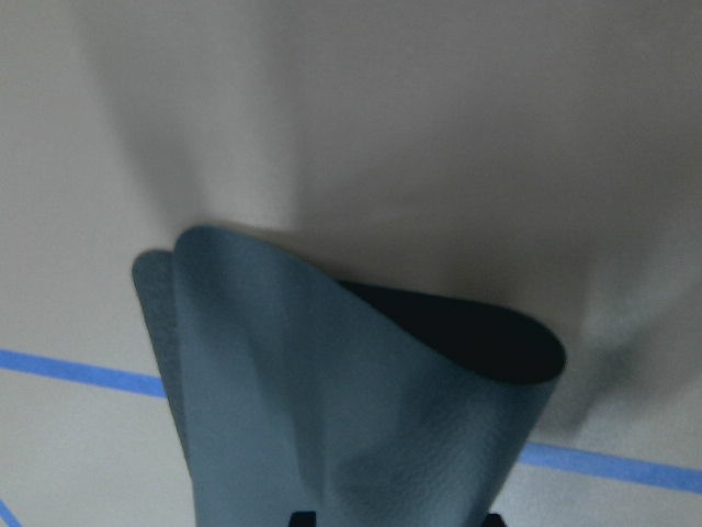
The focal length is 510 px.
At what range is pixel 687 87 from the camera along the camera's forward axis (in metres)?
0.080

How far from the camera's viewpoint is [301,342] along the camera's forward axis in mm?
123

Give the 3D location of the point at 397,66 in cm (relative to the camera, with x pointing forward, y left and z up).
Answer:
(8.7, -0.8, 3.4)

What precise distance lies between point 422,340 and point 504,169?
41mm

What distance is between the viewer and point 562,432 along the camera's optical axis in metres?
0.132

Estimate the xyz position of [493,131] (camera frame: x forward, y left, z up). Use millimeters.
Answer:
(90, -25, 23)

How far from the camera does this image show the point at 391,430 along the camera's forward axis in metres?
0.121

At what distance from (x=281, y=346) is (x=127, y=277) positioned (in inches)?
1.77

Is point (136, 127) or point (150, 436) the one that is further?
point (150, 436)

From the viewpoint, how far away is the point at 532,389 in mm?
108

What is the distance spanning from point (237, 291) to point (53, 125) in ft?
0.176

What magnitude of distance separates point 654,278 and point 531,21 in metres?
0.057

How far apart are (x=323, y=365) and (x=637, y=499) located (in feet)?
0.320

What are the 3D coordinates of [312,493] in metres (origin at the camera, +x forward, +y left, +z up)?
(0.147, 0.011, -0.067)

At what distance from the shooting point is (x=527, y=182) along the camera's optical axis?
0.095 m

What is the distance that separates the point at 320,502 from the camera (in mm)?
146

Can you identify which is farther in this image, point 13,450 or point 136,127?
point 13,450

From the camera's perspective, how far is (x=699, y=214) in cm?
9.2

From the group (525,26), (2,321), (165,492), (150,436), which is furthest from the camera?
(165,492)

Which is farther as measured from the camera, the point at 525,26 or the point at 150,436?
the point at 150,436

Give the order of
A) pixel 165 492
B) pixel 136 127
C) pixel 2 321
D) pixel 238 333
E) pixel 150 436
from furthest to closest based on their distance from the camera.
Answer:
pixel 165 492, pixel 150 436, pixel 2 321, pixel 238 333, pixel 136 127

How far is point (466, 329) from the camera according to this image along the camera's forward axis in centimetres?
11.2

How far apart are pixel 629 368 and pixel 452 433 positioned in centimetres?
4.3
